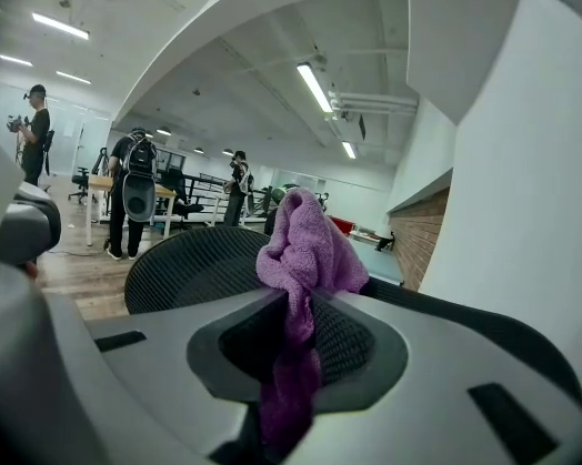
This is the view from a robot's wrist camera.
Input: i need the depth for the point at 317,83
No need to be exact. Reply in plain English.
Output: From where the picture was taken, the point at 317,83 is about 185 cm away.
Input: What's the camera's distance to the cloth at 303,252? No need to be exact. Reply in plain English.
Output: Along the camera's viewing axis, the cloth at 303,252 is 11 cm out.
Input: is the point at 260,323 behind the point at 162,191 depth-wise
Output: Nope
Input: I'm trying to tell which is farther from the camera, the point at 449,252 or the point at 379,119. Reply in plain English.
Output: For the point at 449,252 versus the point at 379,119, the deeper object is the point at 379,119.
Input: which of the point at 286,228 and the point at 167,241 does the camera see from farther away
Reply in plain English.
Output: Between the point at 286,228 and the point at 167,241, the more distant from the lens is the point at 167,241.
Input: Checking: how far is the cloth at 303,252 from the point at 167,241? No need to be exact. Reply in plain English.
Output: Between the cloth at 303,252 and the point at 167,241, the distance is 13 cm.
